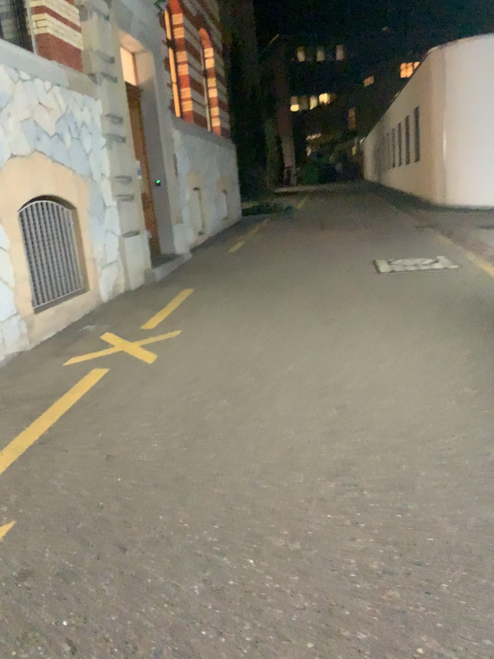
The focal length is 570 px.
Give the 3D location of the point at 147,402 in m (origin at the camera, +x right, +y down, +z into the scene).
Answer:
(-0.68, 0.50, 3.88)

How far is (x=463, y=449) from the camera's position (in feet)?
9.71

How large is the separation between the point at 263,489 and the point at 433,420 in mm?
1189

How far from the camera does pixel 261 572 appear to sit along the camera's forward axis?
218 centimetres

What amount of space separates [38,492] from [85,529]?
491mm

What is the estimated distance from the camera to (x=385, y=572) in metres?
2.13

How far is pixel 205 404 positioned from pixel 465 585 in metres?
2.08

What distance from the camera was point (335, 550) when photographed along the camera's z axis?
2.26 metres

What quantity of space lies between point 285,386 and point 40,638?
7.78 feet

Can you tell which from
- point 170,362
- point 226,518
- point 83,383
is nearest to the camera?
point 226,518

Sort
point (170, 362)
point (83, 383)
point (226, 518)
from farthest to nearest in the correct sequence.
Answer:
1. point (170, 362)
2. point (83, 383)
3. point (226, 518)

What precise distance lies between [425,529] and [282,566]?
0.63m

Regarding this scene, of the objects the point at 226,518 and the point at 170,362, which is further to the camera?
the point at 170,362

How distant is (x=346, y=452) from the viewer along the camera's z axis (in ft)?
9.93

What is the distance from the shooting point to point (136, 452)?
320 centimetres

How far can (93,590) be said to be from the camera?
7.05 feet

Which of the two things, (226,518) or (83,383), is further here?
(83,383)

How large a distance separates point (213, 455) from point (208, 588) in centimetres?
103

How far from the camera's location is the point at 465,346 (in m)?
4.50

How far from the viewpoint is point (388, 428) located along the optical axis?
10.7 feet

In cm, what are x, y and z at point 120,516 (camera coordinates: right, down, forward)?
(-58, 86, 261)

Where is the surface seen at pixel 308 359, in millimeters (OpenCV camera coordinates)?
(488, 239, 4475)
